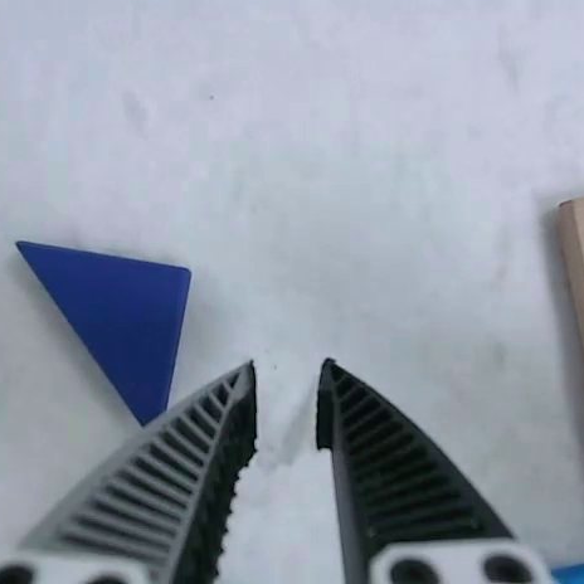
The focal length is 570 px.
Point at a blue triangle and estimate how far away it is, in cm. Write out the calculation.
Location: (120, 307)
Endpoints: (78, 335), (175, 267)
Span in pixels = sqrt((175 - 78)**2 + (335 - 267)**2) = 118 px
True span ~ 3.0 cm
Distance from the camera = focal length * true span / span in pixels = 570 * 3.0 / 118 = 14.5 cm
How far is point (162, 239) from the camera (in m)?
0.156
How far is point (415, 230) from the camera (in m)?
0.159
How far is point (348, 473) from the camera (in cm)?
9.3
